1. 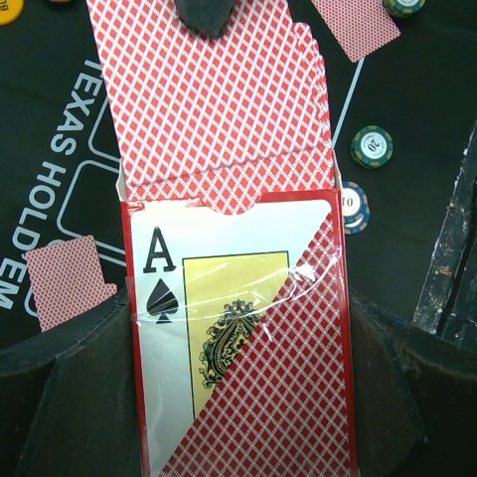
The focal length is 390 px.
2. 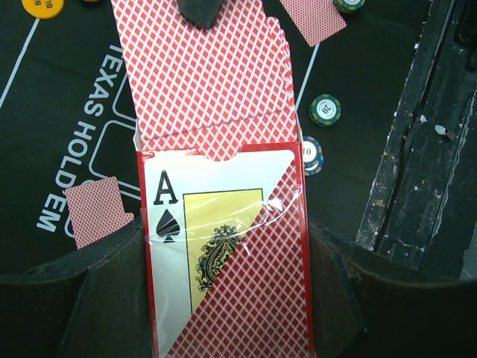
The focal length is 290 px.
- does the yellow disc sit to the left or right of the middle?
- left
